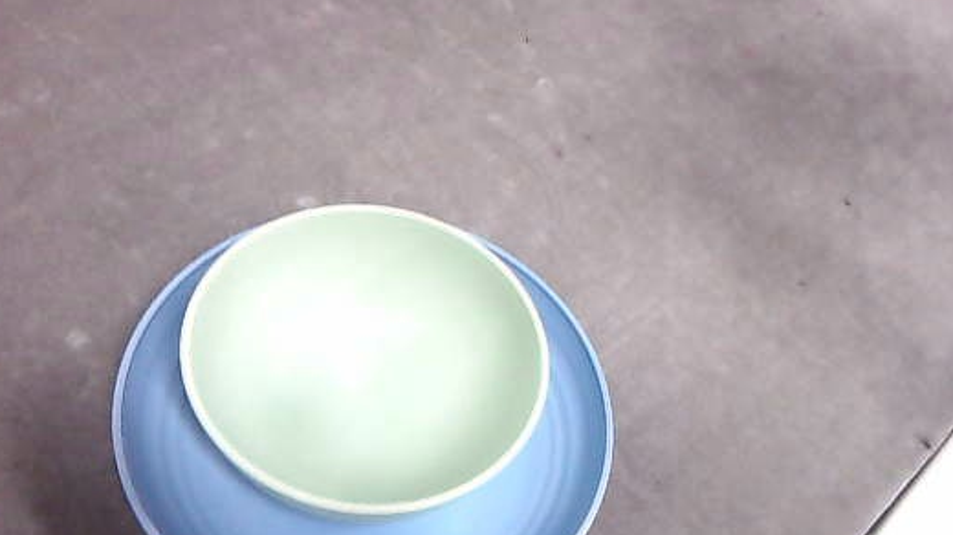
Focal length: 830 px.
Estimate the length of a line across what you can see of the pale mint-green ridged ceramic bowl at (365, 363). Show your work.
True size ≈ 14.3 cm
Opposite edges: (180, 360), (548, 360)
Size in pixels = 548 - 180 = 368 px
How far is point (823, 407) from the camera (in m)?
0.42
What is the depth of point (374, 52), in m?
0.48
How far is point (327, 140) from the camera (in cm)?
44.0
